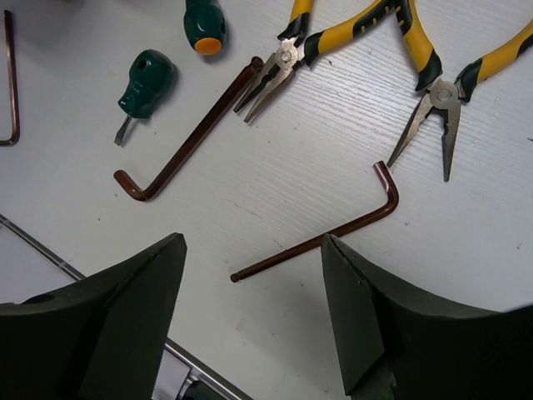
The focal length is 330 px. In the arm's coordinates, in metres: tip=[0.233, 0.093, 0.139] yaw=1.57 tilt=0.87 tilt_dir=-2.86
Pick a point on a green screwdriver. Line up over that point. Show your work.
Green screwdriver: at (152, 71)
Where the gripper would land: (306, 216)
Gap right in the picture: about -0.128 m
Gap up in the picture: about 0.121 m
Picture right, in the arm's axes = (cos(yaw), sin(yaw)) = (cos(1.57), sin(1.57)) = (0.001, 1.000)
Picture up, in the arm's axes = (-sin(yaw), cos(yaw)) = (-1.000, 0.001)
Move = gap right * picture right + gap up * picture up = -0.128 * (0.001, 1.000) + 0.121 * (-1.000, 0.001) = (-0.121, -0.128) m
Target = tip + move = (0.233, 0.093) + (-0.121, -0.128) = (0.112, -0.035) m
Distance to move = sqrt((-0.121)^2 + (-0.128)^2) = 0.176 m
Lined up before the move (within 0.02 m)? 0.176 >= 0.02, so no
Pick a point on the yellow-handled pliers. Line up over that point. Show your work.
Yellow-handled pliers: at (445, 97)
Where the gripper would land: (306, 216)
Gap right in the picture: about 0.097 m
Gap up in the picture: about 0.088 m
Picture right, in the arm's axes = (cos(yaw), sin(yaw)) = (cos(1.57), sin(1.57)) = (0.001, 1.000)
Picture up, in the arm's axes = (-sin(yaw), cos(yaw)) = (-1.000, 0.001)
Move = gap right * picture right + gap up * picture up = 0.097 * (0.001, 1.000) + 0.088 * (-1.000, 0.001) = (-0.088, 0.097) m
Target = tip + move = (0.233, 0.093) + (-0.088, 0.097) = (0.145, 0.190) m
Distance to move = sqrt((-0.088)^2 + 0.097^2) = 0.131 m
Lined up before the move (within 0.02 m)? 0.131 >= 0.02, so no
